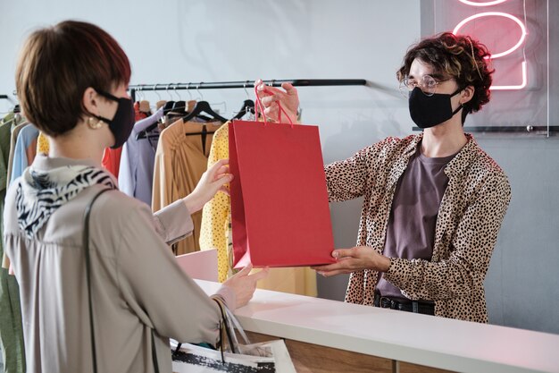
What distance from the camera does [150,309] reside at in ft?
4.43

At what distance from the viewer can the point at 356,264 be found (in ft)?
6.43

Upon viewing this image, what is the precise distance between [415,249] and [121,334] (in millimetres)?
1093

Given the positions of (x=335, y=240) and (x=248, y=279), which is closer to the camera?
(x=248, y=279)

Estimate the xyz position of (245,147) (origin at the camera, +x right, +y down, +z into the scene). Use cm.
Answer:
(-10, -11, 182)

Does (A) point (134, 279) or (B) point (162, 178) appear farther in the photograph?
(B) point (162, 178)

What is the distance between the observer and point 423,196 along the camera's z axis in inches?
85.2

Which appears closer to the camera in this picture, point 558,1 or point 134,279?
point 134,279

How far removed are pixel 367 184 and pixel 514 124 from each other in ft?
3.86

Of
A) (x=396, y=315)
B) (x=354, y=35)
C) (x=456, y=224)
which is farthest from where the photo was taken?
(x=354, y=35)

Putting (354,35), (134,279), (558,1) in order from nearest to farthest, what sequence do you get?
(134,279), (558,1), (354,35)

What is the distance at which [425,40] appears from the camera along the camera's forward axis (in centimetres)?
222

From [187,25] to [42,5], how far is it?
5.22 feet

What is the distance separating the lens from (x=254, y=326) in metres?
1.65

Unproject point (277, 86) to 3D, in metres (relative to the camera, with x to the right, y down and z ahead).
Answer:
(-0.01, -0.54, 3.45)

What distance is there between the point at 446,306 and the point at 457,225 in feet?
0.87

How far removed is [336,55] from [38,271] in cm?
255

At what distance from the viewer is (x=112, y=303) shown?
1.35 meters

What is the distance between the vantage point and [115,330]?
1361 millimetres

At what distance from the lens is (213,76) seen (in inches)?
164

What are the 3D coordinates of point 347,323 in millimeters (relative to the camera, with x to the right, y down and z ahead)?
(171, 342, 1598)

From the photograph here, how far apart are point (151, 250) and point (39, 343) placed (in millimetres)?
401

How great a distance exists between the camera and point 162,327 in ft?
4.53
